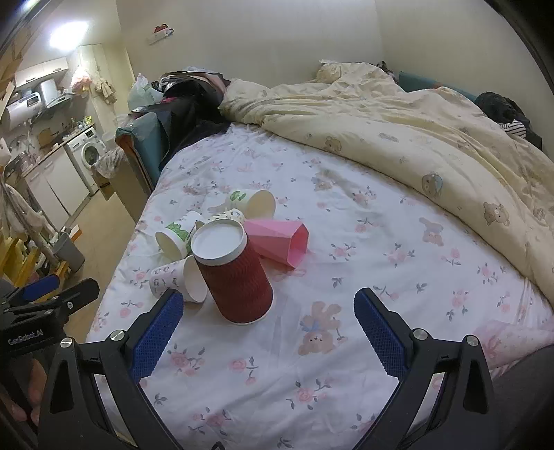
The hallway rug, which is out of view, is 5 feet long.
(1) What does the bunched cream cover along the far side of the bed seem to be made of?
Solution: It seems to be made of soft, padded fabric.
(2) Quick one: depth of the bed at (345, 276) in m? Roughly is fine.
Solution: 0.30 m.
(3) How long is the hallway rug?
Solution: The hallway rug is 5 feet long.
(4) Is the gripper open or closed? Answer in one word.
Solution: Open
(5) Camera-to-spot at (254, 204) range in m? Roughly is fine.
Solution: 0.37 m.
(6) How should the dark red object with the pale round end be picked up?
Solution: Grip gently around its middle.
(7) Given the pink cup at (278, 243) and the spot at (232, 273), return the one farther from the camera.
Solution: The pink cup.
